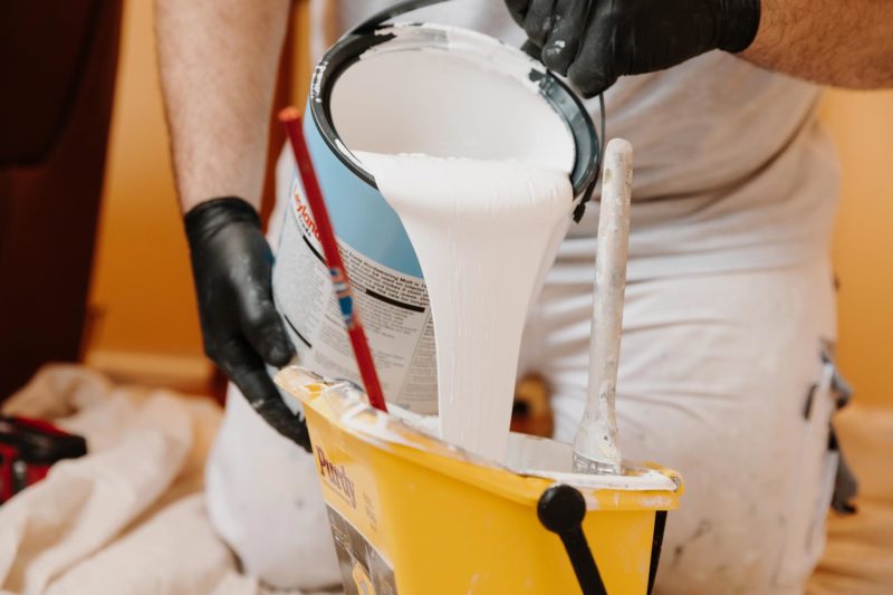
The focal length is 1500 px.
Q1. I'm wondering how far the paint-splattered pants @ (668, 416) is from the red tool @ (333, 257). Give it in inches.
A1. Around 18.6 in.

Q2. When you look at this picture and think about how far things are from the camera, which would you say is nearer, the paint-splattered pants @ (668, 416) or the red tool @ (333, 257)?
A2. The red tool.

